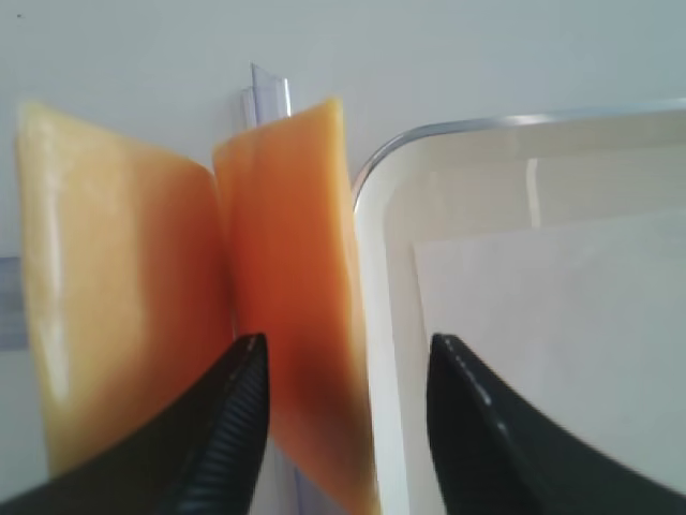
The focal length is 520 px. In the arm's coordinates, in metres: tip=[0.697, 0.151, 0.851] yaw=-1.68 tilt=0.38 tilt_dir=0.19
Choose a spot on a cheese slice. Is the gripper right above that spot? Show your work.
Cheese slice: at (282, 171)
Going straight down, the gripper lands at: (348, 355)
Offset right in the image ≈ -0.014 m
Offset up in the image ≈ 0.042 m
Image right, in the arm's axes = (cos(yaw), sin(yaw)) = (cos(-1.68), sin(-1.68)) = (-0.109, -0.994)
Image up, in the arm's axes = (-sin(yaw), cos(yaw)) = (0.994, -0.109)
Move = offset right * image right + offset up * image up = -0.014 * (-0.109, -0.994) + 0.042 * (0.994, -0.109) = (0.043, 0.009) m
Goal = tip + move = (0.697, 0.151) + (0.043, 0.009) = (0.740, 0.160) m
Length of the move = sqrt(0.043^2 + 0.009^2) = 0.044 m
Lined up (within 0.02 m)? 0.044 >= 0.02, so no
